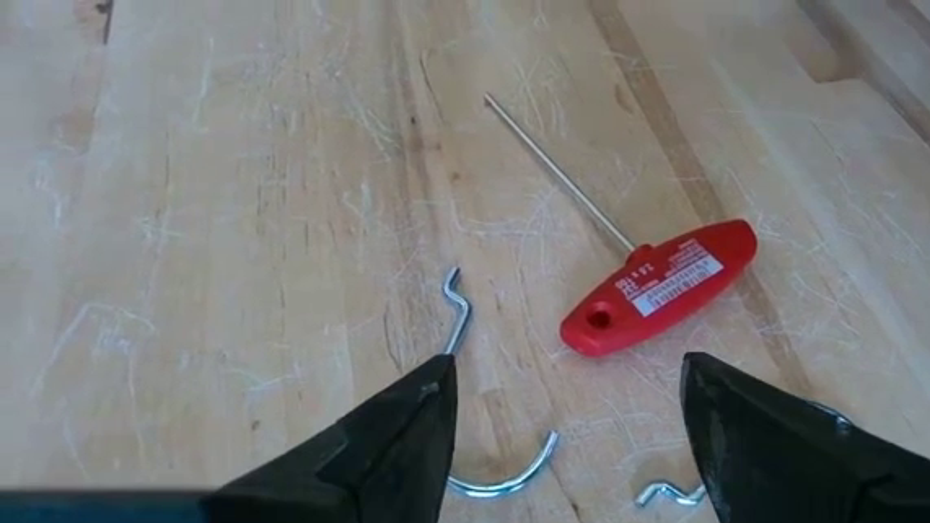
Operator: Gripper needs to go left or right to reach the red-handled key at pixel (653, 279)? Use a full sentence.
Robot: The red-handled key at pixel (653, 279) lies to the gripper's right.
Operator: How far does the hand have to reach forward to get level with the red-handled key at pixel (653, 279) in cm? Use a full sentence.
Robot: The forward distance from the fingertips along the tool axis to the red-handled key at pixel (653, 279) is 6.2cm.
